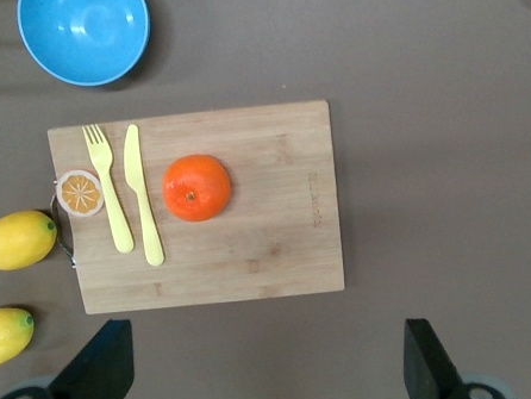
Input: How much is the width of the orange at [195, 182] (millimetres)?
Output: 72 millimetres
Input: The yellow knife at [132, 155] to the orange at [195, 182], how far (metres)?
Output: 0.102 metres
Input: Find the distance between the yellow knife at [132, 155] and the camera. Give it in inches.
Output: 21.3 inches
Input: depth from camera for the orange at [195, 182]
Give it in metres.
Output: 0.494 metres
